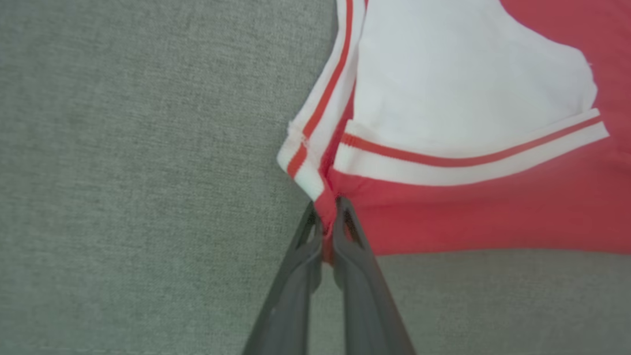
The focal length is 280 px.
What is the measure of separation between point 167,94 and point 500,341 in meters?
0.202

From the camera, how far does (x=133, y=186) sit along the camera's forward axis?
110 millimetres

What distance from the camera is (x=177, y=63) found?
0.121m

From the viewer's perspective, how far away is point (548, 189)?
15.2 cm

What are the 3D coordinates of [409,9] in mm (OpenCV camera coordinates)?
(48, -86, 146)

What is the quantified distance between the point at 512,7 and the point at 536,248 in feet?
0.464

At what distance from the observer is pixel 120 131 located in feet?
0.368

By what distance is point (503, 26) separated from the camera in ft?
0.518

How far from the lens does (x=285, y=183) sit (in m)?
0.123

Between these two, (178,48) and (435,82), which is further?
(435,82)

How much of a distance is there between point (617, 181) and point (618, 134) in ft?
0.101

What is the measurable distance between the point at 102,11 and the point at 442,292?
198mm

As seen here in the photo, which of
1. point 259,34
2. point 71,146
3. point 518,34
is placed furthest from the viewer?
point 518,34

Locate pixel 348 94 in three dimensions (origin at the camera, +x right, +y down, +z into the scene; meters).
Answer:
(0.015, -0.039, 0.133)

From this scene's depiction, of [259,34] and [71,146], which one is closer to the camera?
[71,146]

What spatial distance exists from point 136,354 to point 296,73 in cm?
13.4

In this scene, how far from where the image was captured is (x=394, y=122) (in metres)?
0.135

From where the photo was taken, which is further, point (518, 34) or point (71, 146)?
point (518, 34)

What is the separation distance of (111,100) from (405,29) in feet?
0.449

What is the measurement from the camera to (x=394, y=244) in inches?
5.18

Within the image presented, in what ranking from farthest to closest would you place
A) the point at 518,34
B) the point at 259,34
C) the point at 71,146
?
the point at 518,34 → the point at 259,34 → the point at 71,146

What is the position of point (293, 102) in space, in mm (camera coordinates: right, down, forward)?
(-9, -33, 128)

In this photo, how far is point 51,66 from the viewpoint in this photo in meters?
0.111
